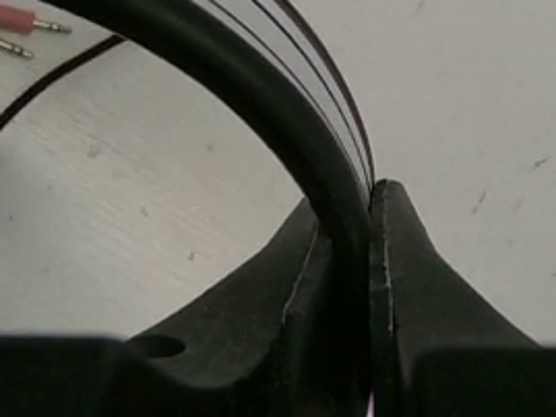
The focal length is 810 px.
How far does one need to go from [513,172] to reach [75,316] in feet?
0.730

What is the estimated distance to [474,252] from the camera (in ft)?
1.322

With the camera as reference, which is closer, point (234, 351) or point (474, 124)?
point (234, 351)

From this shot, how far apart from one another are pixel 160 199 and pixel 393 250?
0.248m

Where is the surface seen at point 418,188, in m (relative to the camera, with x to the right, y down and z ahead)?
(0.069, -0.009, 0.391)

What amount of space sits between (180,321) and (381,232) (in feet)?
0.119

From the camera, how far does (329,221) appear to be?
111mm

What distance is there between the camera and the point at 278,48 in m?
0.108

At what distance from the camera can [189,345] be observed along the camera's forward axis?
3.08 inches

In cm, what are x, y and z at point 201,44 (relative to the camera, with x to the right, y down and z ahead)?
(-0.9, -2.0, 9.8)

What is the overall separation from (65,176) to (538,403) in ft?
1.029

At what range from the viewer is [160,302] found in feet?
1.137

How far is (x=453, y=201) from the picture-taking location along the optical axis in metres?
0.399

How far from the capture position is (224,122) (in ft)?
1.166

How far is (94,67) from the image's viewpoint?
1.100ft

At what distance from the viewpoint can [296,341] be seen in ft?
0.264

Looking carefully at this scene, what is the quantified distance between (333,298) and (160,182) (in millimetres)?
253

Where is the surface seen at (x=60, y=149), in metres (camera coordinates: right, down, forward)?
(-0.084, -0.024, 0.331)

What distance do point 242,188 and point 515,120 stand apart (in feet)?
0.505
